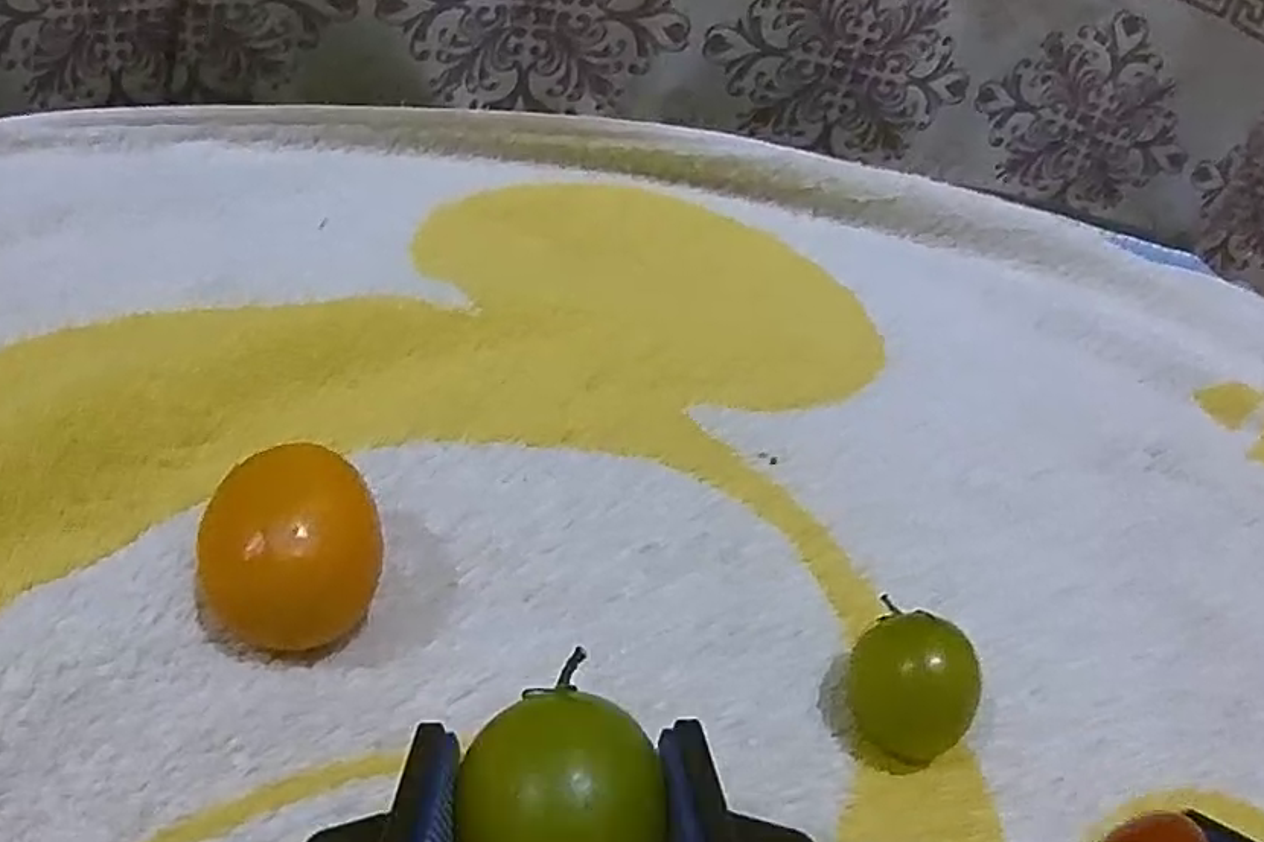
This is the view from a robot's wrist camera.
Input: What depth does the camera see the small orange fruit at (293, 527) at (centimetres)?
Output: 16.8 centimetres, roughly.
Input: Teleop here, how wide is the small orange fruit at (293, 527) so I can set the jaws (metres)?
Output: Roughly 0.036 metres.
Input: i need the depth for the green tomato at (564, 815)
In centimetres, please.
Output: The camera is 10.9 centimetres from the green tomato at (564, 815).
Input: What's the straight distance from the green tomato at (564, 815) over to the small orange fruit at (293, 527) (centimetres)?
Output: roughly 8.4 centimetres
